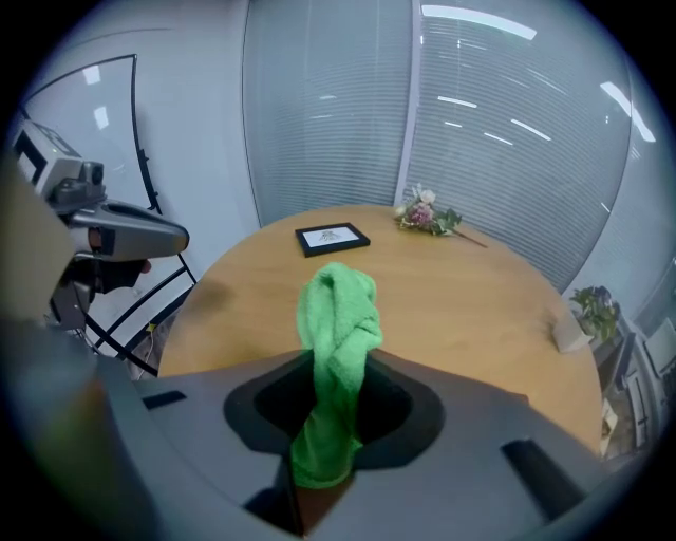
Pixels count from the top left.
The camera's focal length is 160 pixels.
How far from the cloth at (336, 316) is pixel (387, 364)?
(a) 12.9cm
(b) 7.2cm
(c) 23.2cm
(d) 4.0cm
d
How far does pixel (287, 129) lie from the point of view of this shot?
(a) 207.0cm
(b) 70.3cm
(c) 40.9cm
(d) 120.6cm
b
depth of the cloth at (336, 316)
(a) 88.8cm
(b) 42.4cm
(c) 9.7cm
(d) 20.3cm
c
In three-dimensional space, how far apart are pixel (287, 129) and pixel (326, 403)?
(a) 24.0cm
(b) 243.8cm
(c) 112.5cm
(d) 51.9cm
c
